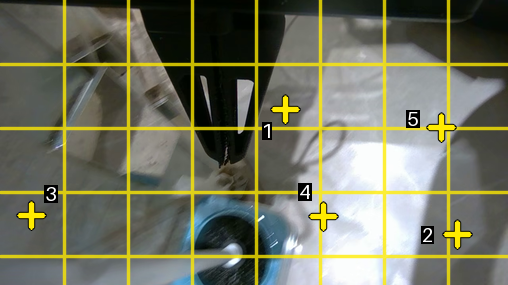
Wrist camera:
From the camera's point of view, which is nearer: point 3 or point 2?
point 2
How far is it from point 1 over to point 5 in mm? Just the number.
253
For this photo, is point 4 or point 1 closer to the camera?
point 4
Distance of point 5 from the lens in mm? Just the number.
408
